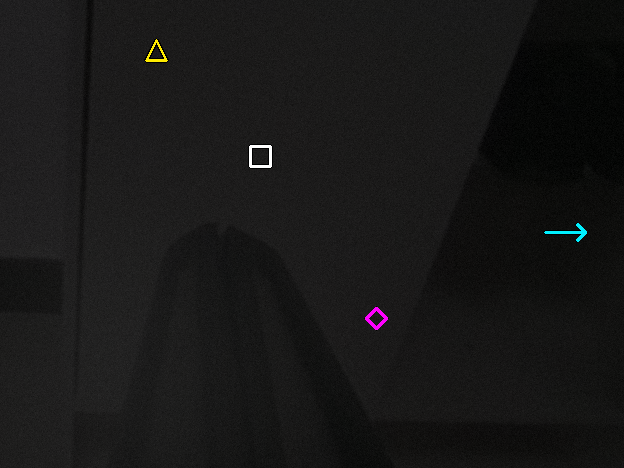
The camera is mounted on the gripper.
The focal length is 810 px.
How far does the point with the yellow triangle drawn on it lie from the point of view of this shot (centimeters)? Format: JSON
{"value_cm": 45.1}
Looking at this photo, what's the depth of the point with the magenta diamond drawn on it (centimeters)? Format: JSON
{"value_cm": 61.1}
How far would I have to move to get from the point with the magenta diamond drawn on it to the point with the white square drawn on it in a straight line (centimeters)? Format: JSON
{"value_cm": 17.1}
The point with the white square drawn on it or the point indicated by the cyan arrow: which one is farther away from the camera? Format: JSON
{"value": "point indicated by the cyan arrow"}
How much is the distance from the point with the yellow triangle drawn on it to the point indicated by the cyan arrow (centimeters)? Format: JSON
{"value_cm": 52.9}
